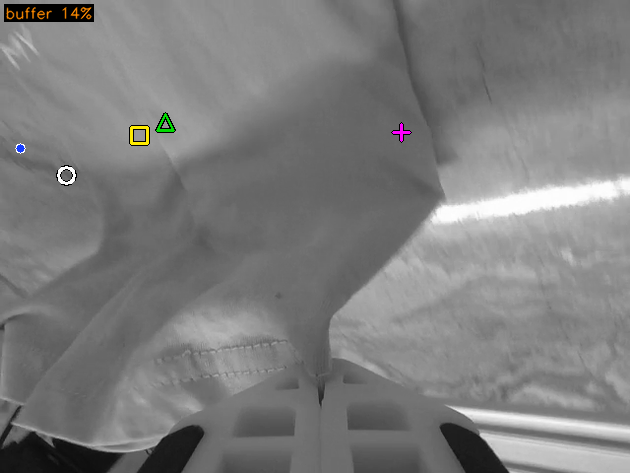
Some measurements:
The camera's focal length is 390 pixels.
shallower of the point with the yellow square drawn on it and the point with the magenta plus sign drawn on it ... the point with the magenta plus sign drawn on it
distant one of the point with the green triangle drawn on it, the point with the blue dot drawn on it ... the point with the blue dot drawn on it
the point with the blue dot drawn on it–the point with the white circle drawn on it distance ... 4 centimetres
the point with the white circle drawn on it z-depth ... 26 centimetres
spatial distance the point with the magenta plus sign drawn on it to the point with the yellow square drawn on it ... 14 centimetres
